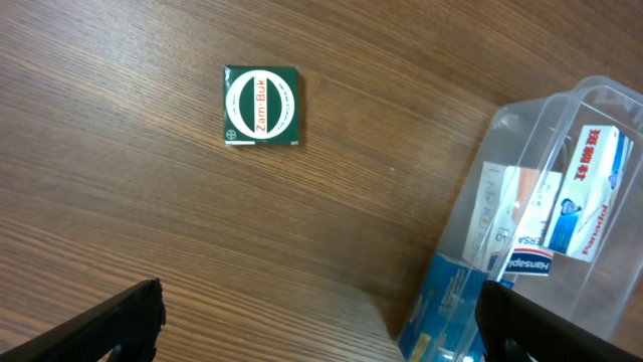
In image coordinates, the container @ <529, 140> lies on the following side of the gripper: right.
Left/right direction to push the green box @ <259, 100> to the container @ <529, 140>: right.
